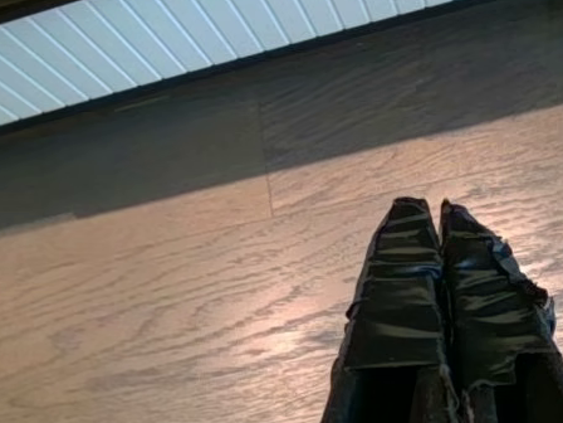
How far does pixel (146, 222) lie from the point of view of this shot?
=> About 0.752 m
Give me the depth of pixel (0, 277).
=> About 0.787 m
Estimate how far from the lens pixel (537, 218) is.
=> About 0.635 m
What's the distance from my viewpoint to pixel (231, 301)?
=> About 0.703 m
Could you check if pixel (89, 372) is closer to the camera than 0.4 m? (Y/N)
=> N
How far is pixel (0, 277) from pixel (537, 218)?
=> About 0.499 m
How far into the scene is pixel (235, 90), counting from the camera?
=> About 0.758 m
